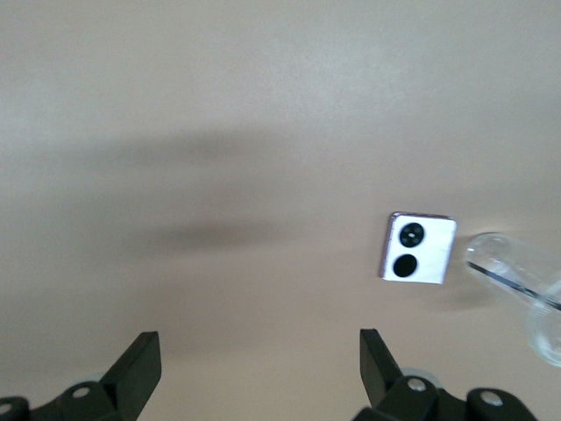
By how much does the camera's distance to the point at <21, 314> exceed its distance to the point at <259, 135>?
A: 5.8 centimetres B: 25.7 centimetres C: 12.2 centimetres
A: 5.8 centimetres
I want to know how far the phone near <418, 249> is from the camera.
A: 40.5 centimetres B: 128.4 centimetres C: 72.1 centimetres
A: 40.5 centimetres
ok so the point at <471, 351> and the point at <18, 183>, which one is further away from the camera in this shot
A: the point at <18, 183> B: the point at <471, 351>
B: the point at <471, 351>
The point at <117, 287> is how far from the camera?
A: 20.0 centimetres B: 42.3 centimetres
B: 42.3 centimetres
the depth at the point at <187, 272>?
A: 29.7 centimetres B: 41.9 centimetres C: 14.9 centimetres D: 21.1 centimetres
B: 41.9 centimetres
